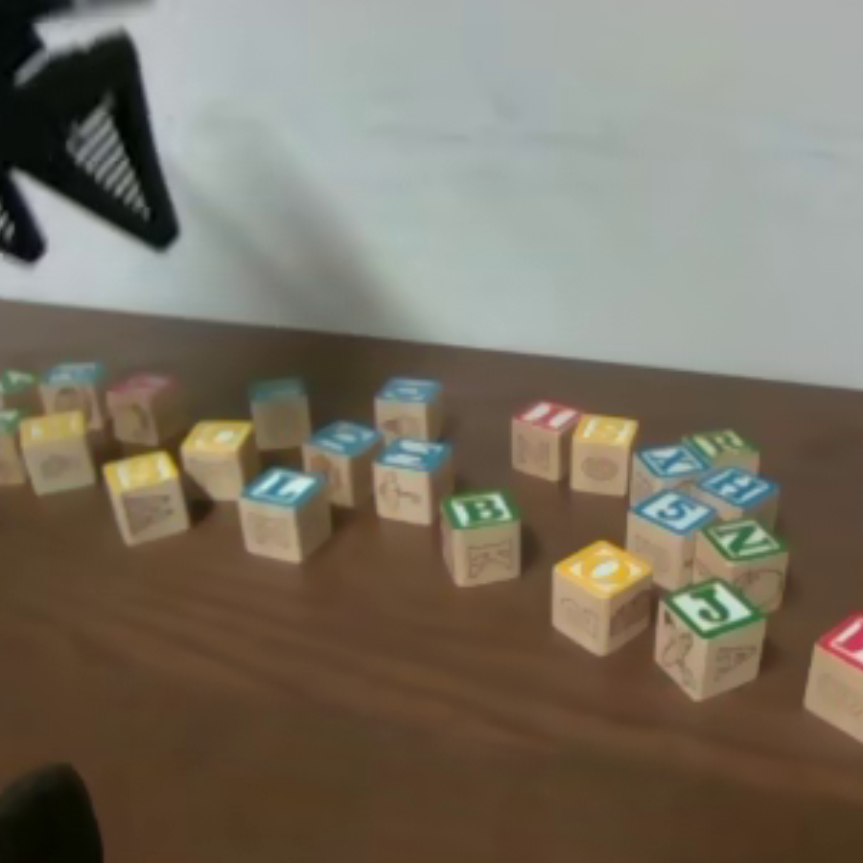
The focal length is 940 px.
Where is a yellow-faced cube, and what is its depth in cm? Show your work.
Location: (602, 596)
Opposite edges: (604, 542), (604, 654)
Apparent size = 654 - 542 = 112 px
Actual size ≈ 4.6 cm
Depth = focal length · actual size / apparent size = 940 · 4.6 / 112 = 38.6 cm
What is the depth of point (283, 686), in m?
0.36
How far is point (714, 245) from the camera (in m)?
0.58
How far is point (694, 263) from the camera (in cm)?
59.2
